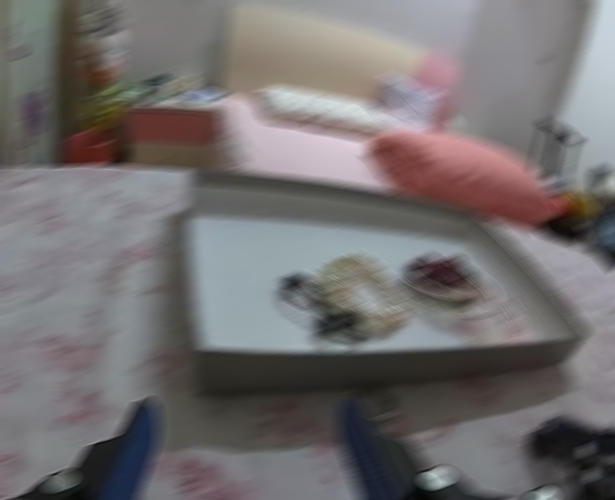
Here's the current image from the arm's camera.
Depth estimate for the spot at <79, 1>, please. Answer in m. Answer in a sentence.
That's 1.47 m.

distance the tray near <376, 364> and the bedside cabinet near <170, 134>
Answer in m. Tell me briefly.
Looks like 1.89 m.

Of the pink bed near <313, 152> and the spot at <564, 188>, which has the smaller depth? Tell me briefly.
Going with the pink bed near <313, 152>.

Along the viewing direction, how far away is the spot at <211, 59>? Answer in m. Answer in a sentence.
It's 1.96 m away.

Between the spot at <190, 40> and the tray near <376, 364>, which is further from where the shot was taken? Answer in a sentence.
That's the spot at <190, 40>.

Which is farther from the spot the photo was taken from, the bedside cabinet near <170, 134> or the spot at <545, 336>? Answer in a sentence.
The bedside cabinet near <170, 134> lies farther out.

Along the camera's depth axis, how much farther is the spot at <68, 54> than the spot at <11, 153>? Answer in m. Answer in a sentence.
I'd say 0.46 m.

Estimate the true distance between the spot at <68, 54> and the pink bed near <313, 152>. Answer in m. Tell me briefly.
Close to 1.46 m.

